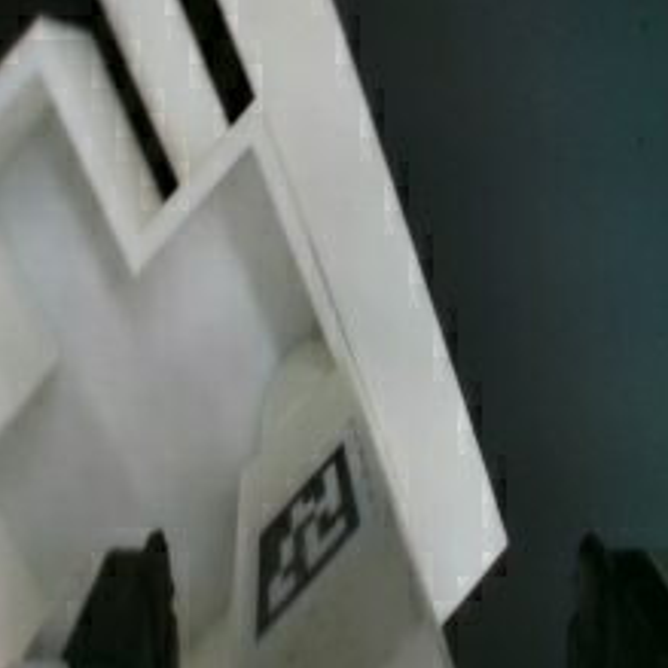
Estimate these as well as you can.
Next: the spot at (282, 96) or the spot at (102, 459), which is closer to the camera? the spot at (282, 96)
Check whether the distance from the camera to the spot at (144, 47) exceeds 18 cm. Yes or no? no
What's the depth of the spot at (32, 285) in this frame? 13 cm
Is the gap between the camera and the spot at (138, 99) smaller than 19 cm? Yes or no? yes
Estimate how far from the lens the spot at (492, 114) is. 14 cm
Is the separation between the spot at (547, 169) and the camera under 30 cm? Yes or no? yes
